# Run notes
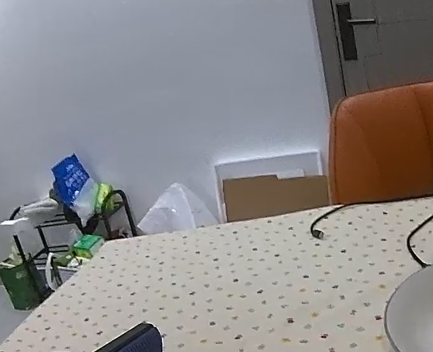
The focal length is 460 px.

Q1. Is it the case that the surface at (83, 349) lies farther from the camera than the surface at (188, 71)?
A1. no

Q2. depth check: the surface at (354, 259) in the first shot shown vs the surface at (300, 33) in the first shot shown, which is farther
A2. the surface at (300, 33) in the first shot shown

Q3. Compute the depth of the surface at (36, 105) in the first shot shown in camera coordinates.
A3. 2.21 m

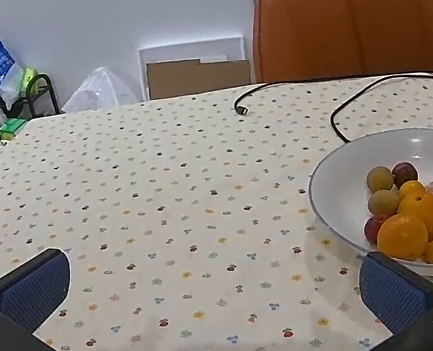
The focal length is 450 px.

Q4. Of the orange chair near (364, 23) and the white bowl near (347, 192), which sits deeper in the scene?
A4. the orange chair

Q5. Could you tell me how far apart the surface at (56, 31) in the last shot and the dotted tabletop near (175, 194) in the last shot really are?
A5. 1.73 m

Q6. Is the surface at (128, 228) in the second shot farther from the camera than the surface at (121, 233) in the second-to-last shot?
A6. no

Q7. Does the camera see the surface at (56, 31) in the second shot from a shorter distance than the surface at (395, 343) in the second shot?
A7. no

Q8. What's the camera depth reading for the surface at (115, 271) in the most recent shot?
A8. 0.38 m

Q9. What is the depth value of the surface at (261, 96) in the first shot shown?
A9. 1.89 m

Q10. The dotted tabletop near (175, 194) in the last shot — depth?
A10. 0.48 m

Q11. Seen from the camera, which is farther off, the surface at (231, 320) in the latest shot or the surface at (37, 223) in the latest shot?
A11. the surface at (37, 223) in the latest shot

